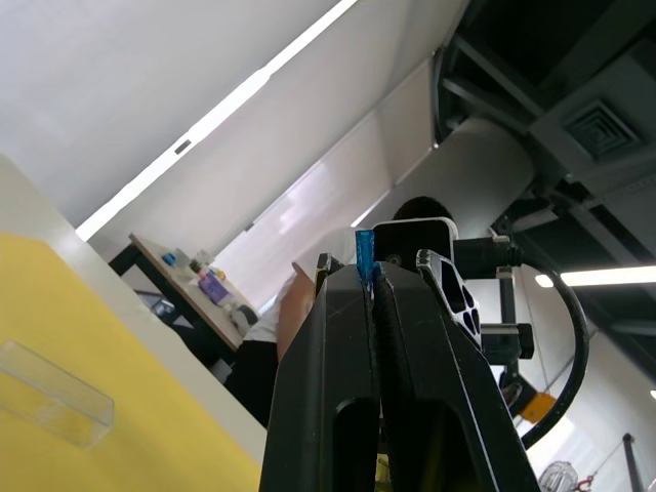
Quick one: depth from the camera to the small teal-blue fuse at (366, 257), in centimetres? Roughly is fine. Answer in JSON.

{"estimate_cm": 9}

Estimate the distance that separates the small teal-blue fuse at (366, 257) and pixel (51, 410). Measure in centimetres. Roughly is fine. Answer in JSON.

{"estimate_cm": 30}

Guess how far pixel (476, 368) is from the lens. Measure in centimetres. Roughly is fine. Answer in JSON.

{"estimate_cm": 6}

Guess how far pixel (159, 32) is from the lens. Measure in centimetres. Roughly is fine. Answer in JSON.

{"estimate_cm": 94}

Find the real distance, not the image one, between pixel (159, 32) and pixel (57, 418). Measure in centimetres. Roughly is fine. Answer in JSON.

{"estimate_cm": 93}

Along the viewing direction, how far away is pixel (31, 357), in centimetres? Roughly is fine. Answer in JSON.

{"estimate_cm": 31}

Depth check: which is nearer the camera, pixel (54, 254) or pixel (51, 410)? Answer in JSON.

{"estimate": "pixel (51, 410)"}

